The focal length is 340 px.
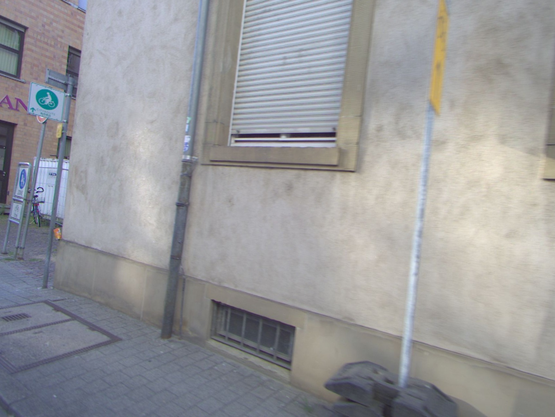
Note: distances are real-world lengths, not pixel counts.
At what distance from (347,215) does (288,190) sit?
0.59 m

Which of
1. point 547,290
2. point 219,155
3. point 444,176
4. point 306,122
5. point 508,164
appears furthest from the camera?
point 219,155

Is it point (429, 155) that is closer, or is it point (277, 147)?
point (429, 155)

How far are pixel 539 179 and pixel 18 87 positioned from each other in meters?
17.4

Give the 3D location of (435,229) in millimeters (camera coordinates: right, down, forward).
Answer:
(1111, 141, 2387)

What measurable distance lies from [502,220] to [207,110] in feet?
9.16

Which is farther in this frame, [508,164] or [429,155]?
[429,155]

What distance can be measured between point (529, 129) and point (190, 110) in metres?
2.88

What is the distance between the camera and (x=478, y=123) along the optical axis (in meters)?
2.29

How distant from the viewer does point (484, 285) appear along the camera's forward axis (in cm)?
219

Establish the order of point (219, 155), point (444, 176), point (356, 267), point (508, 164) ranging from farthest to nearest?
point (219, 155) > point (356, 267) > point (444, 176) > point (508, 164)

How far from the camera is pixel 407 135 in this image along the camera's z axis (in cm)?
251

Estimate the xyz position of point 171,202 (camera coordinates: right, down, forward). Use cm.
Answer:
(-118, -7, 384)

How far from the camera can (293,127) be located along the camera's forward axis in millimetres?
3251

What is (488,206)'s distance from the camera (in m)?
2.24

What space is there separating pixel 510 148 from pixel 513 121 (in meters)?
0.17

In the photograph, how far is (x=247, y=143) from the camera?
359 cm

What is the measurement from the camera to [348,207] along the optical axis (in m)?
2.73

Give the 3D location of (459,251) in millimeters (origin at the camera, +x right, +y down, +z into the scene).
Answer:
(1234, 283, 2292)

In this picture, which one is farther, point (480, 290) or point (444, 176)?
point (444, 176)

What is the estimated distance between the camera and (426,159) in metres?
2.46

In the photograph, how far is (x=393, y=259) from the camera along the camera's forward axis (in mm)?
2495

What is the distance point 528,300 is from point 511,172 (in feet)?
2.55
